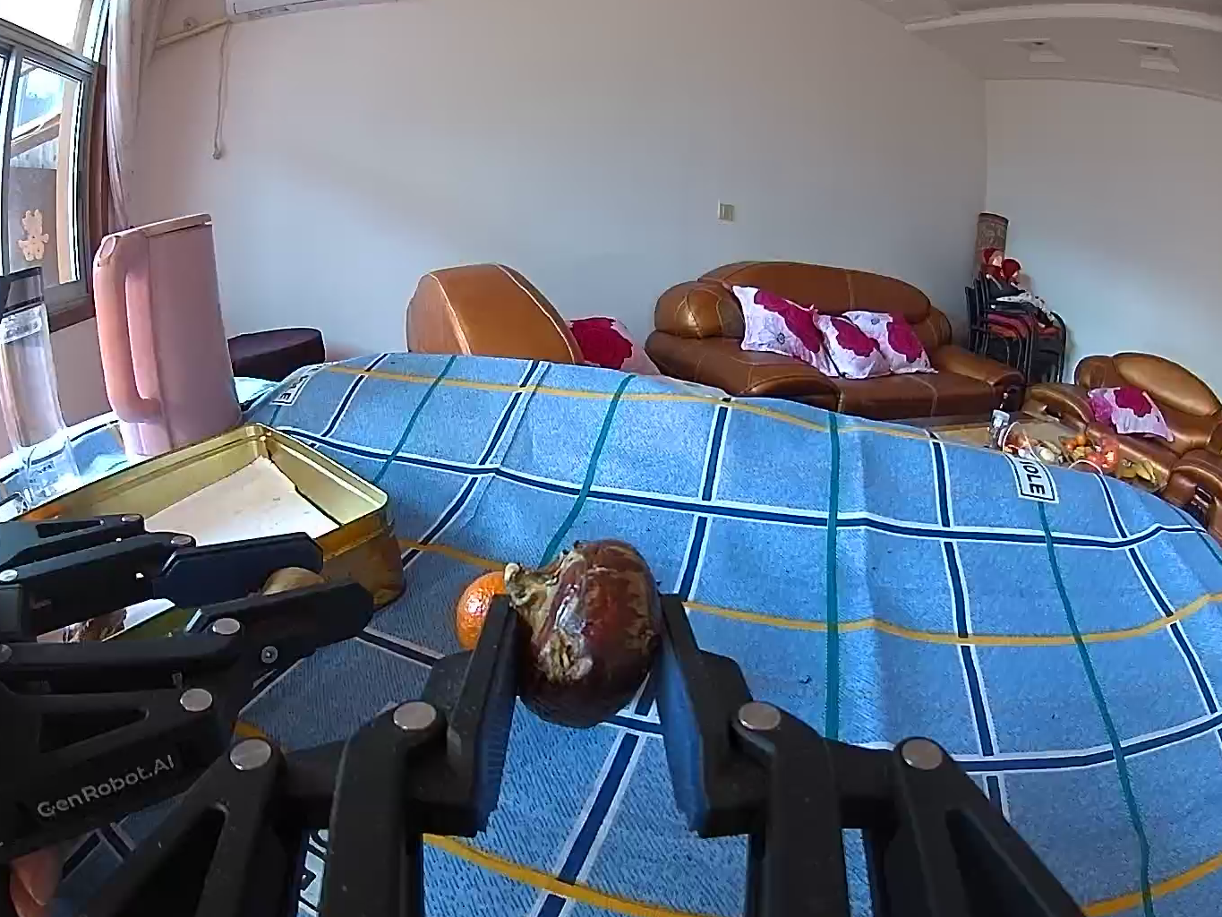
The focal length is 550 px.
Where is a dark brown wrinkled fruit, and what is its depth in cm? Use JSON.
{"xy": [591, 613], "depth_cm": 9.7}
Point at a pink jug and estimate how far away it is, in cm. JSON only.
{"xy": [153, 274], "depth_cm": 34.5}
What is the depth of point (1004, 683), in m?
0.190
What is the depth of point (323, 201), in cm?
206.3
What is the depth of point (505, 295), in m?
1.385
